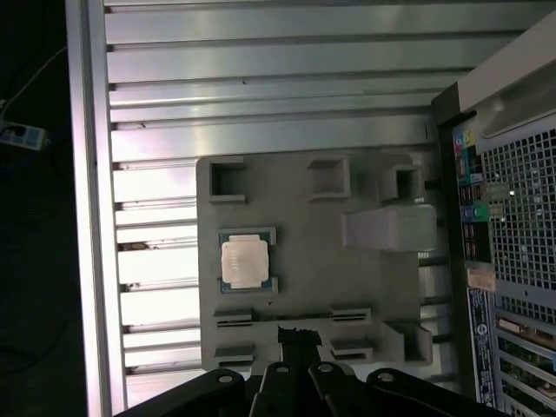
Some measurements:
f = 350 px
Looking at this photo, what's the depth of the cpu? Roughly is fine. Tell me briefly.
It's 13 inches away.
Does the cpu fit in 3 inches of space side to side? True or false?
True.
